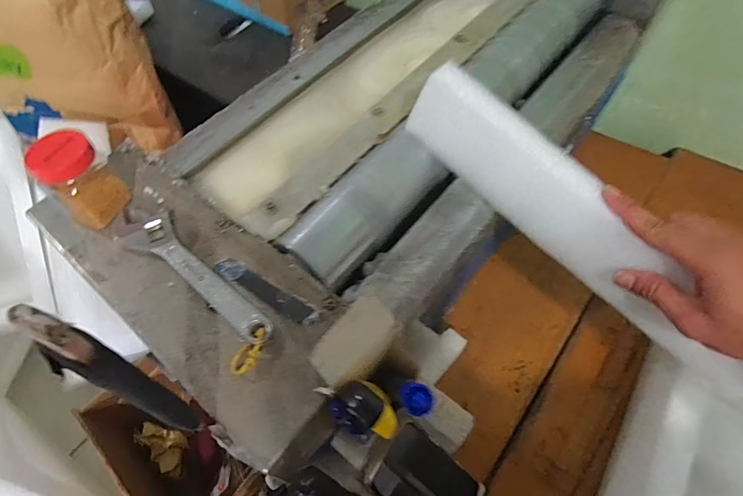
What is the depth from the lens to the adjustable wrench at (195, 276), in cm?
34.9
